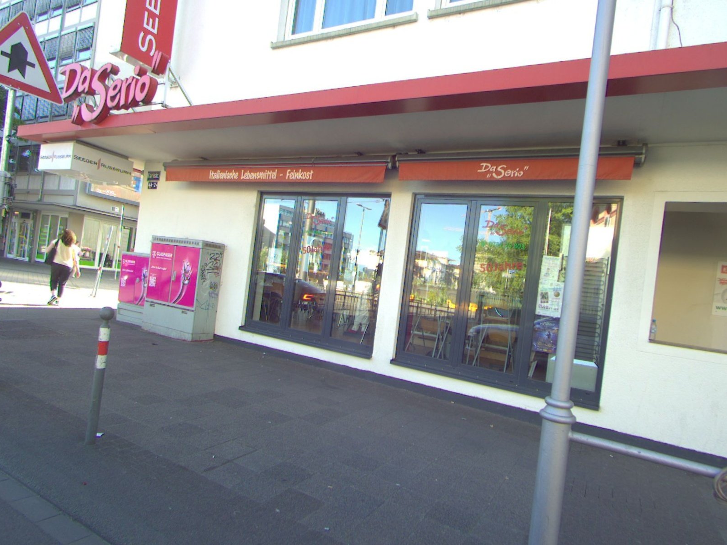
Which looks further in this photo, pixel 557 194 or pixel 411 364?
pixel 411 364

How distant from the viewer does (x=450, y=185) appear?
617 cm

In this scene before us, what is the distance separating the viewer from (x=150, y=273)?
8.48m

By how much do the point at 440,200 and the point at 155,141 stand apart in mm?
5095

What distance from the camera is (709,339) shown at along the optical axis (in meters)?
6.19

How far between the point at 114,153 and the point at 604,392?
9.64m

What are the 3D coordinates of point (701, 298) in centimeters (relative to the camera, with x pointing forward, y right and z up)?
(632, 482, -36)

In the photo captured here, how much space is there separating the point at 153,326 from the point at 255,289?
6.90ft

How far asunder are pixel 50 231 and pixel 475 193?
27.9 metres

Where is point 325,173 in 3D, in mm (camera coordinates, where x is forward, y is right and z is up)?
(6770, -569, 1426)

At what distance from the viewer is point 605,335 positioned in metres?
5.19

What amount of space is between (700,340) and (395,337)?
4.30 meters

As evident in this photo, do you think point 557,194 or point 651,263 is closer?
point 651,263

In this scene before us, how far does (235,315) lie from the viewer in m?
8.03

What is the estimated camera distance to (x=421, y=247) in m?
6.69

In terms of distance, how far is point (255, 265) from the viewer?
7935mm

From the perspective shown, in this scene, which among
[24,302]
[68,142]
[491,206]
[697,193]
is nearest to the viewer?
[697,193]

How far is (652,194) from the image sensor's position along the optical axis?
4.89m

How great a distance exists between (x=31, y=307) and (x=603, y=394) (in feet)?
36.6

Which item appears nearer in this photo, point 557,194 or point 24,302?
point 557,194

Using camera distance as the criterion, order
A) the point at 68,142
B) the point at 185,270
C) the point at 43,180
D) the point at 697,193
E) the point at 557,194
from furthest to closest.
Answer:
the point at 43,180
the point at 68,142
the point at 185,270
the point at 557,194
the point at 697,193

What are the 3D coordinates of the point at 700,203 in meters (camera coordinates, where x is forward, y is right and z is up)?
(4.74, 3.59, 0.70)

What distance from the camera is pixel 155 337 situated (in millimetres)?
7925
